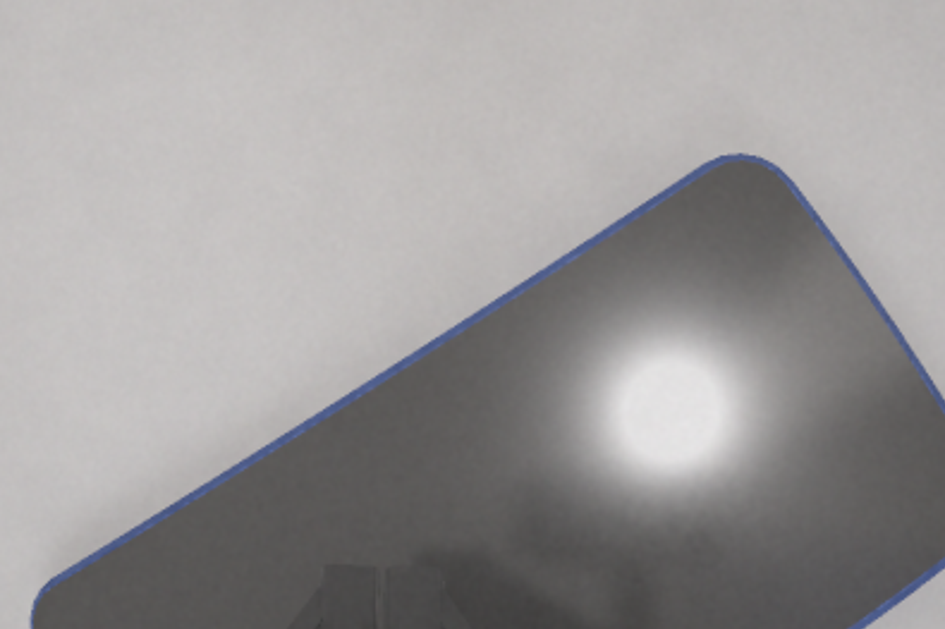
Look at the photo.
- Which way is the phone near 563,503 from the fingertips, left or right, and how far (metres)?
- 0.028 metres right or so.
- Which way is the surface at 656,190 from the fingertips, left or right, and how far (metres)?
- 0.047 metres right or so.
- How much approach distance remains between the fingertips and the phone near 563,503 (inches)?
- I'd say 0.8 inches.
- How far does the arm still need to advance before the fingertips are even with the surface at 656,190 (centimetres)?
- 5.3 centimetres in the pointing direction.
